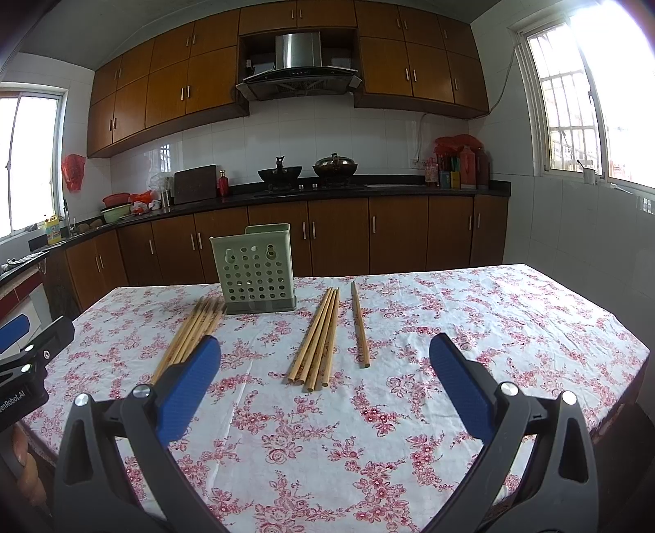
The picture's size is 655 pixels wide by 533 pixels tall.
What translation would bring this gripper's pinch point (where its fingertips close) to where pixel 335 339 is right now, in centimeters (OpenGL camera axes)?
(1.1, -6.7, -22.1)

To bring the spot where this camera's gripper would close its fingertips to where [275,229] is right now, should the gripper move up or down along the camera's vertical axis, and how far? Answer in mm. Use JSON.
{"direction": "up", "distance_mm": 103}

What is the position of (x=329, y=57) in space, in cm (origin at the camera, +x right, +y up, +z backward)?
(2.7, 182.7, -162.5)

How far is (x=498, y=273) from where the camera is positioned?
0.543 meters

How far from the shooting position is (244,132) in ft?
5.959

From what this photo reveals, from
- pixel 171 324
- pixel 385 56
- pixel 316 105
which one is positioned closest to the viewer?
pixel 171 324

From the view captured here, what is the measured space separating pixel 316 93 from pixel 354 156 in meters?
0.633

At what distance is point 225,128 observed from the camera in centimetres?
179.0

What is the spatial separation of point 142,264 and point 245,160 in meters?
1.183

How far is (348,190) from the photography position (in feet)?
4.948

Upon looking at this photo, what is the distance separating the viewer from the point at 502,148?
1.489m

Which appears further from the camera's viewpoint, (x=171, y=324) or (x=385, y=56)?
(x=385, y=56)

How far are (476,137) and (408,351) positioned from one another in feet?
7.765

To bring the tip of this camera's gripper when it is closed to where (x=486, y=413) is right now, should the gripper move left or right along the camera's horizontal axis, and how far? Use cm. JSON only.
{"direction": "right", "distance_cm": 5.0}

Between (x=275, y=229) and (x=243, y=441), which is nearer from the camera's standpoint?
(x=243, y=441)

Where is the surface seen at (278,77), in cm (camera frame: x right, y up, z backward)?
(-32.2, 127.9, -132.4)

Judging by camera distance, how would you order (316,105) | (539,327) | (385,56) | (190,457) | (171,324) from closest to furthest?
(190,457) < (539,327) < (171,324) < (385,56) < (316,105)

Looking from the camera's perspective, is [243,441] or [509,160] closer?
[243,441]

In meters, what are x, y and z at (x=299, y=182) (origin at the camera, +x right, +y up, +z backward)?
(-0.202, 0.638, -1.819)

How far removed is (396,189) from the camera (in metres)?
1.566

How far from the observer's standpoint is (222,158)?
6.138 feet

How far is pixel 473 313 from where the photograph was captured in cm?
38.5

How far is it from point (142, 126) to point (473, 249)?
2.784 meters

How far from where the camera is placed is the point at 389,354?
1.020ft

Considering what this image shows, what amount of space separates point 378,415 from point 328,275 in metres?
1.454

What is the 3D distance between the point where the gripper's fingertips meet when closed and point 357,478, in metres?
0.143

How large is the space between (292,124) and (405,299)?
189.7 centimetres
